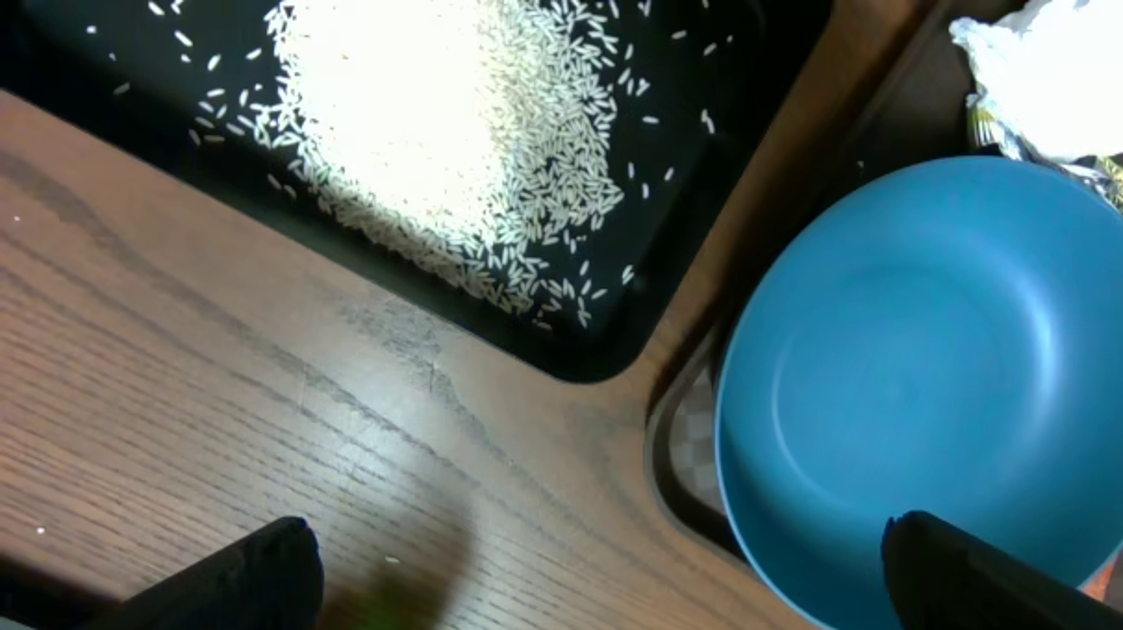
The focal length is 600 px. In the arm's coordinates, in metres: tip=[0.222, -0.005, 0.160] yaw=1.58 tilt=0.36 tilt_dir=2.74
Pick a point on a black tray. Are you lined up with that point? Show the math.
Black tray: at (60, 73)
Where the gripper would land: (542, 379)
Offset right in the image ≈ -0.175 m
Offset up in the image ≈ 0.112 m
Image right, in the arm's axes = (cos(yaw), sin(yaw)) = (cos(1.58), sin(1.58)) = (-0.009, 1.000)
Image up, in the arm's axes = (-sin(yaw), cos(yaw)) = (-1.000, -0.009)
Move = offset right * image right + offset up * image up = -0.175 * (-0.009, 1.000) + 0.112 * (-1.000, -0.009) = (-0.110, -0.176) m
Goal = tip + move = (0.222, -0.005) + (-0.110, -0.176) = (0.112, -0.181) m
Length of the move = sqrt((-0.110)^2 + (-0.176)^2) = 0.208 m
Lined up (within 0.02 m)? 0.208 >= 0.02, so no
